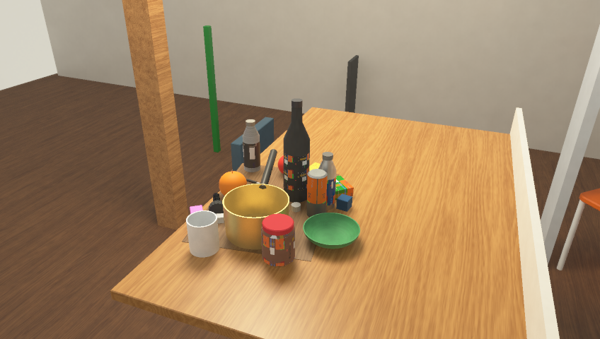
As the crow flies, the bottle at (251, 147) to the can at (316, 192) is 1 foot.
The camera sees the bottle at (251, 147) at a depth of 5 feet.
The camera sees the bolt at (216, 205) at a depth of 4 feet.
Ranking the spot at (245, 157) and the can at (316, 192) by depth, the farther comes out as the spot at (245, 157).
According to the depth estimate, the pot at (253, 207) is 4 feet from the camera.
